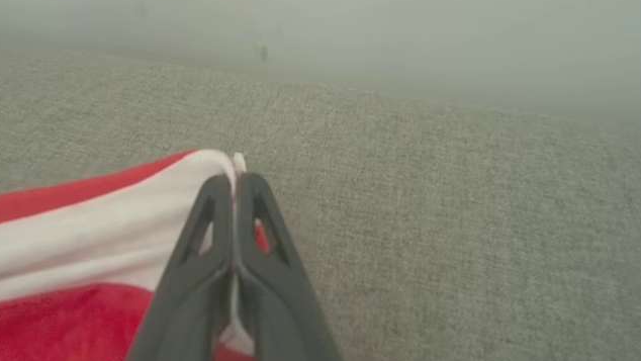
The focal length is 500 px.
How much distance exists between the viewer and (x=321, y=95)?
17.9 centimetres

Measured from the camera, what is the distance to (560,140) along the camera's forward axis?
0.162 meters

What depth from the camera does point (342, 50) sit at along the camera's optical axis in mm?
329

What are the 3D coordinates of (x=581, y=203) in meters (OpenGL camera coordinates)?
(0.071, -0.006, -0.144)

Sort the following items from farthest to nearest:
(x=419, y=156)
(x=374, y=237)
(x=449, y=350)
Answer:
(x=419, y=156) > (x=374, y=237) > (x=449, y=350)

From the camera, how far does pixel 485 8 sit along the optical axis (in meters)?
0.292

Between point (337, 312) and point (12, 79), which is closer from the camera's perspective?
point (337, 312)

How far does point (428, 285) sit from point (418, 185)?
3.3 cm

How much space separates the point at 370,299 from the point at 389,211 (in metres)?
0.029

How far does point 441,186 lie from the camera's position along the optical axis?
148 mm

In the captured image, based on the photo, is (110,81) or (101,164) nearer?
(101,164)

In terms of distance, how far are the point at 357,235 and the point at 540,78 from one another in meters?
0.234

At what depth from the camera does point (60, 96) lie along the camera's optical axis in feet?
0.589

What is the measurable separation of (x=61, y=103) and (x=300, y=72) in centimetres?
19.7

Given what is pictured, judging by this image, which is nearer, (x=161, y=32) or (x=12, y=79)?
(x=12, y=79)

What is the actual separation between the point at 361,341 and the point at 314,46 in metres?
0.250

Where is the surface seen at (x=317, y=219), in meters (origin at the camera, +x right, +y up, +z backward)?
(-0.001, -0.011, -0.139)

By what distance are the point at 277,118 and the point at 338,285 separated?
0.224 feet

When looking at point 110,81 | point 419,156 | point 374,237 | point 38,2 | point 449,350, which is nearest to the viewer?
point 449,350

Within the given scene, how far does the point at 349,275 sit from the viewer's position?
0.416 feet

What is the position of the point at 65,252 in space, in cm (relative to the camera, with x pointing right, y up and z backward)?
(-6.8, -1.9, -12.4)

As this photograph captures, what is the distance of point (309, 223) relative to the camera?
13.8 centimetres

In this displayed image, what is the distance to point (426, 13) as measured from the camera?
0.301m
